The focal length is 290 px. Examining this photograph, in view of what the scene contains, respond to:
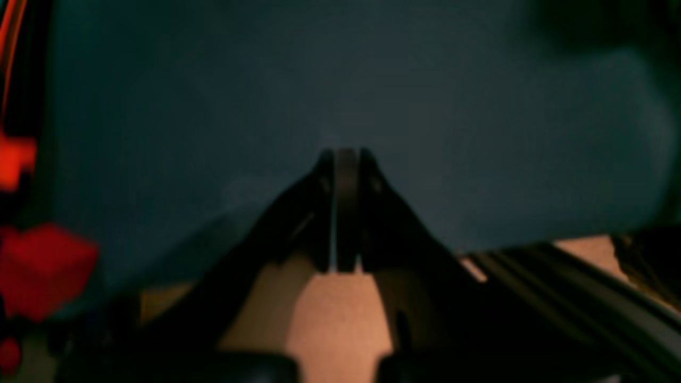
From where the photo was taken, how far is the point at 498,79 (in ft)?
0.451

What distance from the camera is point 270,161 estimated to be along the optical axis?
0.481 feet

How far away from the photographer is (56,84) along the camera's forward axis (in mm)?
139

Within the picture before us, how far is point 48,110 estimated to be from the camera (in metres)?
0.141

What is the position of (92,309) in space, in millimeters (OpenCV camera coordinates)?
(-148, 67, 166)

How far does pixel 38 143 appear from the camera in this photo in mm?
142

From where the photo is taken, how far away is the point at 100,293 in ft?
0.533

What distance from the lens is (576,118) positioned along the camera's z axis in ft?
0.462

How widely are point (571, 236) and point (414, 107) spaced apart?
11.0 centimetres

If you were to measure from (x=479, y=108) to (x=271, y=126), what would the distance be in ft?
0.335

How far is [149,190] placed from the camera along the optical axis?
150 mm

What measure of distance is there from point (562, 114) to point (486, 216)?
61 mm

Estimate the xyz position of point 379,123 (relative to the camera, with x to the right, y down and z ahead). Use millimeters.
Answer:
(16, -35, 142)

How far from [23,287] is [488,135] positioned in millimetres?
229

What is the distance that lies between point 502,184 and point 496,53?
0.063 meters

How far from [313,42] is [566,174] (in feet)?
0.467

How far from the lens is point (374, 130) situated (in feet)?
0.469

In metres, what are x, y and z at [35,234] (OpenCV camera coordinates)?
(-0.158, 0.020, 0.145)
